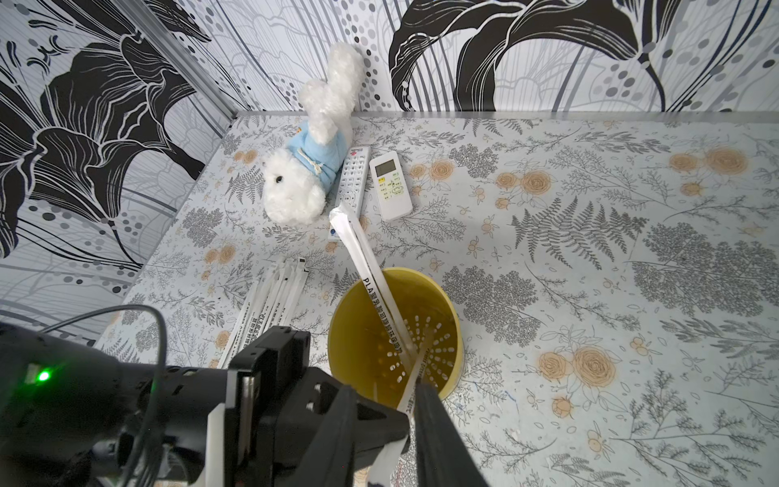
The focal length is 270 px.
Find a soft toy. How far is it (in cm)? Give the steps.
Pixel: (304, 166)
Opposite edges: (278, 223), (353, 48)
Span in pixels = √((353 − 278)² + (223 − 48)²) = 190 px
Actual span ≈ 30.4 cm
Distance from the camera = focal length × actual span / span in pixels = 270 × 30.4 / 190 = 43.2 cm
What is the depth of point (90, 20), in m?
0.525
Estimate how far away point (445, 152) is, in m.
0.480
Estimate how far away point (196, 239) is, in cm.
59.0
